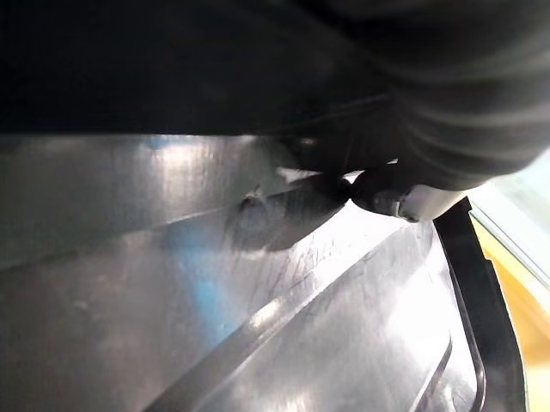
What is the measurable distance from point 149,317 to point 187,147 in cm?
3.9

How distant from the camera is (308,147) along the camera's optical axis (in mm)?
88

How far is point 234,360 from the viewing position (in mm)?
69

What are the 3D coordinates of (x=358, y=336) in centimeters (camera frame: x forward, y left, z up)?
(11.0, -3.2, -5.2)

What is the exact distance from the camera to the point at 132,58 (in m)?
0.044

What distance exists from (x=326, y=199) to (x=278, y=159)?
0.087 feet

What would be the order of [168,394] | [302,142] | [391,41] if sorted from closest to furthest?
1. [391,41]
2. [168,394]
3. [302,142]

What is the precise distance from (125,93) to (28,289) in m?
0.037

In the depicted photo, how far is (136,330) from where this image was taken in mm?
54

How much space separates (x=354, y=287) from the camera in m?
0.108

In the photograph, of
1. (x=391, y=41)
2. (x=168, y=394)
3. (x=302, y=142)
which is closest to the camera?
(x=391, y=41)

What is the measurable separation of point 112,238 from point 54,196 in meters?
0.012

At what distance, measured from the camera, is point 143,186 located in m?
0.054

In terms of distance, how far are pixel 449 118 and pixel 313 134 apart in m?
0.039

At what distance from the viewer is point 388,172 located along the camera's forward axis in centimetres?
9.3

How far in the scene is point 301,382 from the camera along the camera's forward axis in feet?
0.329

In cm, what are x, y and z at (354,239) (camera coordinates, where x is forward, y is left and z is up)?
(11.0, -3.0, -1.1)

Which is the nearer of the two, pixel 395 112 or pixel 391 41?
pixel 391 41

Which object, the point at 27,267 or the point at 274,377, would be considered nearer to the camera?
the point at 27,267

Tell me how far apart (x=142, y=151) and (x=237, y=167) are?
26 millimetres

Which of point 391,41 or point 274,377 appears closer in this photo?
point 391,41

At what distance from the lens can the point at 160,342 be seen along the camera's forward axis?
0.057 m

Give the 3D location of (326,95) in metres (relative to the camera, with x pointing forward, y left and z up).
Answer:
(0.070, -0.011, 0.032)
